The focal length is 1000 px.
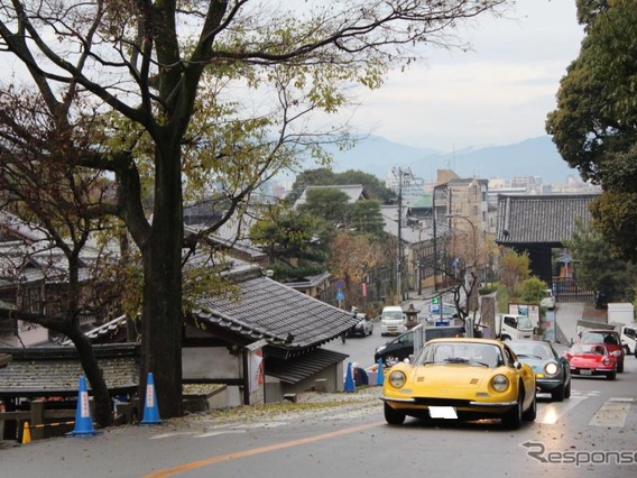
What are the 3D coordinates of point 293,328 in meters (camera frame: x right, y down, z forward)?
(-0.75, 2.65, 29.70)

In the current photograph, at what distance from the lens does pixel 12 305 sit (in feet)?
55.3

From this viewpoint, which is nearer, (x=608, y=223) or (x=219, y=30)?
(x=219, y=30)

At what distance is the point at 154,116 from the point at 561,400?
37.9ft

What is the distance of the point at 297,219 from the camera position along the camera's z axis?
4234cm

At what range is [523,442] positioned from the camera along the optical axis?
1265 centimetres

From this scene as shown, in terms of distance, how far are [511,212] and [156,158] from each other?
61929 mm

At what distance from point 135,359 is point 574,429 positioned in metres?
11.3

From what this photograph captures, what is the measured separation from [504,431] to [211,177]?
7.86 meters

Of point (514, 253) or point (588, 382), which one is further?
point (514, 253)

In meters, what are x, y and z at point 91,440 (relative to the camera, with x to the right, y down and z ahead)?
(-3.14, 2.78, 13.77)

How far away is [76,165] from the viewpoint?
16670mm

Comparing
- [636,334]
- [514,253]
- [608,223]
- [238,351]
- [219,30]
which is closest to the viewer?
[219,30]

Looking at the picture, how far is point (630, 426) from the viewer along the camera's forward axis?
50.9 ft

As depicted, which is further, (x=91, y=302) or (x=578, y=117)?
(x=578, y=117)

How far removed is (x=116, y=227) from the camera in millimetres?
19203

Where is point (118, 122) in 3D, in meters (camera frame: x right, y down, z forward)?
(-3.52, -2.04, 17.55)

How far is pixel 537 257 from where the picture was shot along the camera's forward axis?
7803 cm

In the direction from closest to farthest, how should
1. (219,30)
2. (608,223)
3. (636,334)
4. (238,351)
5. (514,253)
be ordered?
(219,30), (238,351), (608,223), (636,334), (514,253)

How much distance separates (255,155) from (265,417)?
480 cm

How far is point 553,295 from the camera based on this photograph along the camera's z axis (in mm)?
72779

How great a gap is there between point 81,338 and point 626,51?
34.0ft

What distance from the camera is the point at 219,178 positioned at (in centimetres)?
1901
